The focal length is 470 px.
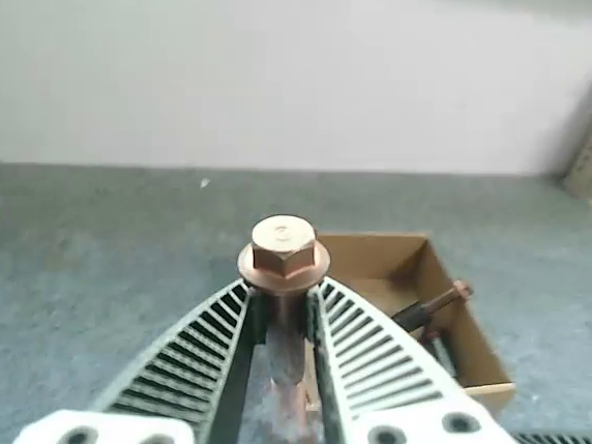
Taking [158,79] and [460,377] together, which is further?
[158,79]

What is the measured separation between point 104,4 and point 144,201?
6.83 inches

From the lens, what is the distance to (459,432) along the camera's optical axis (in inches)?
2.86

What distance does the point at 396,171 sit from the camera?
560 millimetres

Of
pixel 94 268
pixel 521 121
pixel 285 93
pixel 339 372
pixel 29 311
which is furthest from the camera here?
pixel 521 121

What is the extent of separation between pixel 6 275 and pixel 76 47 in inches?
7.84

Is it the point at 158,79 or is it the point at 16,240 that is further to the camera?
the point at 158,79

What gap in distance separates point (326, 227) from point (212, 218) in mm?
112

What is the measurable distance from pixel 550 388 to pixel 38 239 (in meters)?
0.423

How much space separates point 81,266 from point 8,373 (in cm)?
10.0

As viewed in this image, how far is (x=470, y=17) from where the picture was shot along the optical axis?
1.484 feet

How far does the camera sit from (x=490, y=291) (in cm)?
42.8

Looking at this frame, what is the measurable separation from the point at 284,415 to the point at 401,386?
6.4cm

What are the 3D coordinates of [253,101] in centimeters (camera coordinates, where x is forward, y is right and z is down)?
(46.7, -4.3, -12.1)

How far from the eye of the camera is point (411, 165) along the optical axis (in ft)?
1.832

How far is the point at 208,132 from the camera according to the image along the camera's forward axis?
1.574 feet

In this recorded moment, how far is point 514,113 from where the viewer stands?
537 millimetres

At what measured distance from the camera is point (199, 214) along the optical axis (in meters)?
0.448

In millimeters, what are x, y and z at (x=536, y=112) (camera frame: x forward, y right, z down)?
(542, 281, -128)

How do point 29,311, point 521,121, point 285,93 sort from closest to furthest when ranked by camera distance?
1. point 29,311
2. point 285,93
3. point 521,121

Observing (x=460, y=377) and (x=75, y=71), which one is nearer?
(x=460, y=377)

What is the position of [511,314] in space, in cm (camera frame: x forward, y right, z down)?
(40.8, 18.8, 8.0)

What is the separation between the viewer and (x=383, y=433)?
2.88 inches
